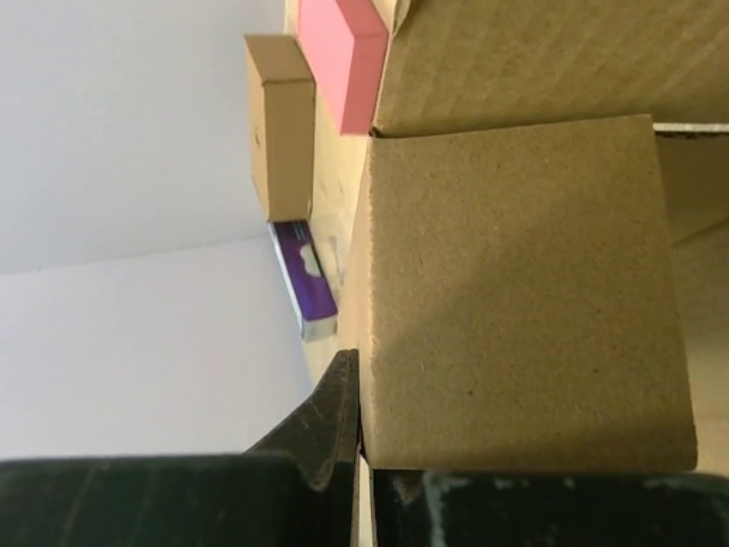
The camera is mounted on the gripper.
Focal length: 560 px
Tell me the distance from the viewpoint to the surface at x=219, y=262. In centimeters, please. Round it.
99 cm

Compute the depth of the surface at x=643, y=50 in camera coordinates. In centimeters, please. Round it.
7 cm

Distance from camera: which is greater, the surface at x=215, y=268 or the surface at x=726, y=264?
The surface at x=215, y=268

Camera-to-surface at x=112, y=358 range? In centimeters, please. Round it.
87 cm

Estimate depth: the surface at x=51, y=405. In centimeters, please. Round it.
82 cm

